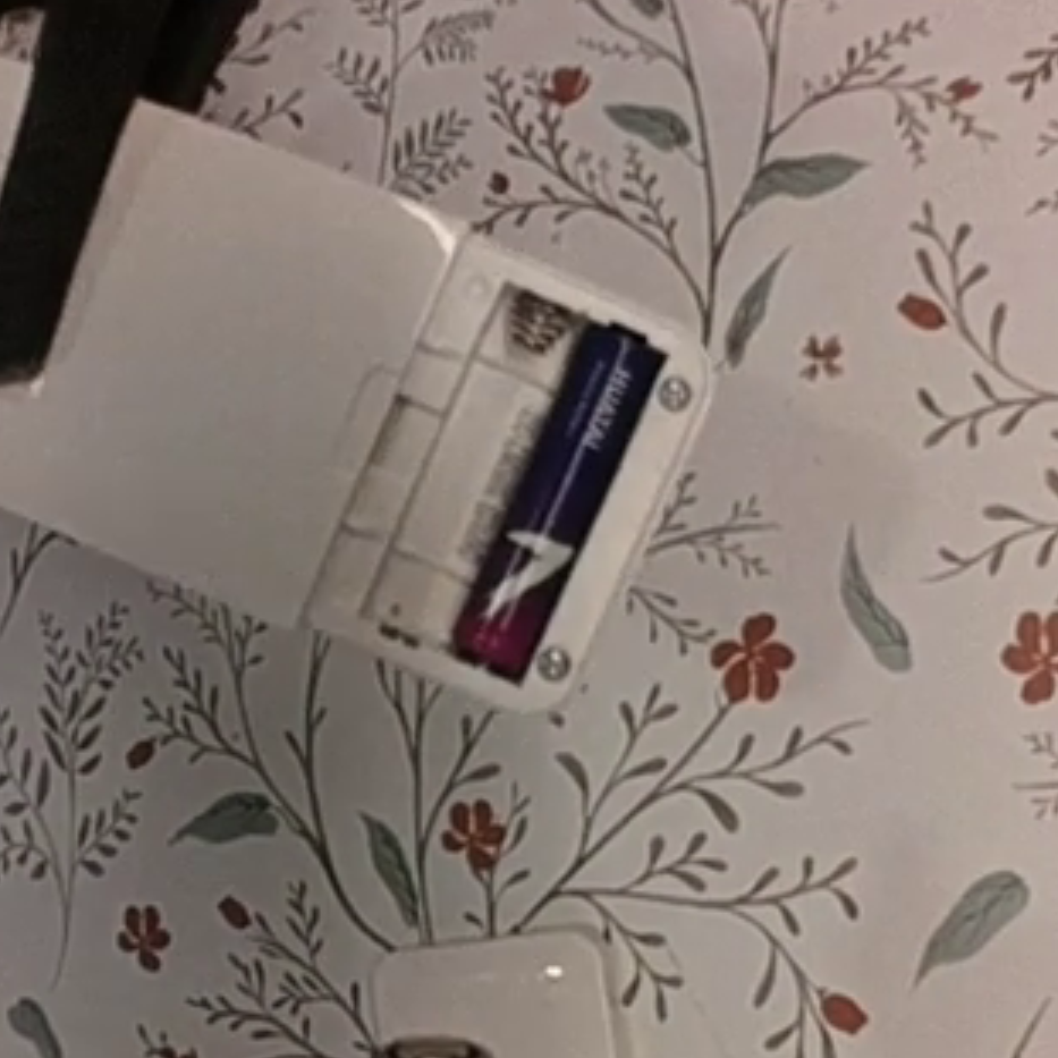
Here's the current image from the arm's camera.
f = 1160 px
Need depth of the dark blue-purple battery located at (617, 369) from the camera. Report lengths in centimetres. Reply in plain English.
The distance between the lens and the dark blue-purple battery located at (617, 369) is 13.3cm.
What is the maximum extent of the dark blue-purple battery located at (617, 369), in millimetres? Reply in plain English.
The physical length of the dark blue-purple battery located at (617, 369) comes to roughly 44mm.
